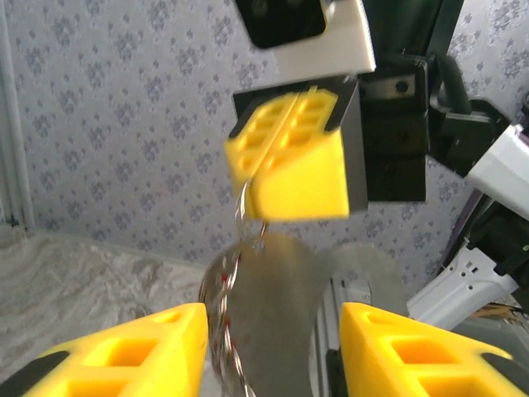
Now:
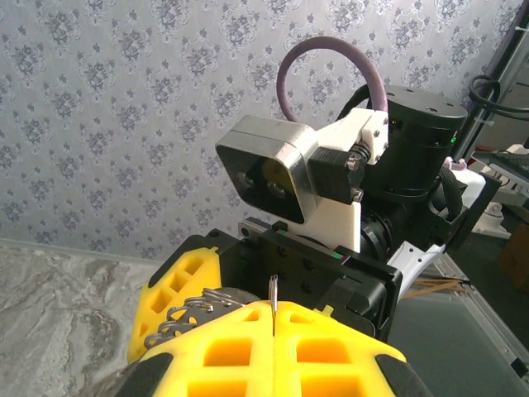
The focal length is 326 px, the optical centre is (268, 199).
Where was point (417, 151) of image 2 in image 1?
moved
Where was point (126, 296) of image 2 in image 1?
[168, 295]
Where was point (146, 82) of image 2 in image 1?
[198, 94]
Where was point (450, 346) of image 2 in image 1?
hidden
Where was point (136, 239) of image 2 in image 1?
[180, 242]
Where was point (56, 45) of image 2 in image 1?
[122, 61]
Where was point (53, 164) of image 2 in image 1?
[111, 168]
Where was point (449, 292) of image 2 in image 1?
[498, 319]
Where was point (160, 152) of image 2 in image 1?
[207, 160]
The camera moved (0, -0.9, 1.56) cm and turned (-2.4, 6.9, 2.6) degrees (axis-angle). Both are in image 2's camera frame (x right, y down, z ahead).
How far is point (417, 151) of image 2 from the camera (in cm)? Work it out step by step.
Same point in image 1: it moved, so can't triangulate
Depth ≈ 18.8 cm
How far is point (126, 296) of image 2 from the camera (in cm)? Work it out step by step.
Same point in image 1: (168, 295)
Lens distortion: small
With the camera's turn undone = (168, 295) rotated by (2.4, -6.9, -2.6) degrees = (129, 290)
Disparity in y = 290 - 296 = -6 px, too small to triangulate
Depth ≈ 61.3 cm
